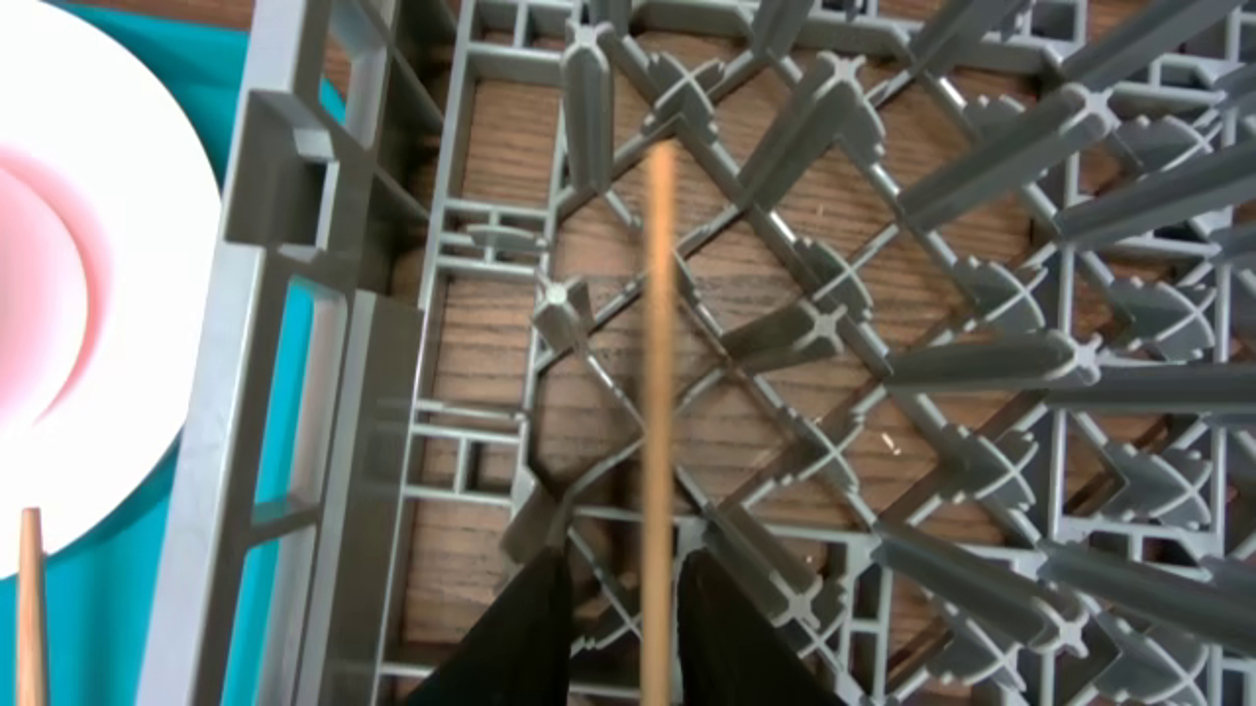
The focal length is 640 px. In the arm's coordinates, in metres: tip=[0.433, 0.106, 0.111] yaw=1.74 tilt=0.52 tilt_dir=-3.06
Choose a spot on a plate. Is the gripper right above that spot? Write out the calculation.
Plate: pixel (103, 150)
Where the gripper would land: (606, 489)
Gap right in the picture ≈ -0.168 m
Gap up in the picture ≈ 0.110 m
Picture right, in the arm's axes = (cos(yaw), sin(yaw)) = (cos(1.74), sin(1.74)) = (-0.168, 0.986)
Picture up, in the arm's axes = (-sin(yaw), cos(yaw)) = (-0.986, -0.168)
Move = gap right · picture right + gap up · picture up = -0.168 · (-0.168, 0.986) + 0.110 · (-0.986, -0.168) = (-0.080, -0.184) m
Goal = tip + move = (0.433, 0.106) + (-0.080, -0.184) = (0.353, -0.078) m
Length of the move = √((-0.080)² + (-0.184)²) = 0.201 m
Lined up (within 0.02 m)? 0.201 ≥ 0.02, so no
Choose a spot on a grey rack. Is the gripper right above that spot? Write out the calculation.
Grey rack: pixel (1056, 614)
Where the gripper would land: (606, 489)
Gap right in the picture ≈ 0.083 m
Gap up in the picture ≈ -0.012 m
Picture right, in the arm's axes = (cos(yaw), sin(yaw)) = (cos(1.74), sin(1.74)) = (-0.168, 0.986)
Picture up, in the arm's axes = (-sin(yaw), cos(yaw)) = (-0.986, -0.168)
Move = gap right · picture right + gap up · picture up = 0.083 · (-0.168, 0.986) + (-0.012) · (-0.986, -0.168) = (-0.002, 0.084) m
Goal = tip + move = (0.433, 0.106) + (-0.002, 0.084) = (0.431, 0.190) m
Length of the move = √((-0.002)² + 0.084²) = 0.084 m
Lined up (within 0.02 m)? 0.084 ≥ 0.02, so no
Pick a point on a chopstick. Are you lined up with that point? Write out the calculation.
Chopstick: pixel (32, 630)
Where the gripper would land: (606, 489)
Gap right in the picture ≈ -0.157 m
Gap up in the picture ≈ -0.035 m
Picture right, in the arm's axes = (cos(yaw), sin(yaw)) = (cos(1.74), sin(1.74)) = (-0.168, 0.986)
Picture up, in the arm's axes = (-sin(yaw), cos(yaw)) = (-0.986, -0.168)
Move = gap right · picture right + gap up · picture up = -0.157 · (-0.168, 0.986) + (-0.035) · (-0.986, -0.168) = (0.061, -0.149) m
Goal = tip + move = (0.433, 0.106) + (0.061, -0.149) = (0.494, -0.043) m
Length of the move = √(0.061² + (-0.149)²) = 0.161 m
Lined up (within 0.02 m)? 0.161 ≥ 0.02, so no
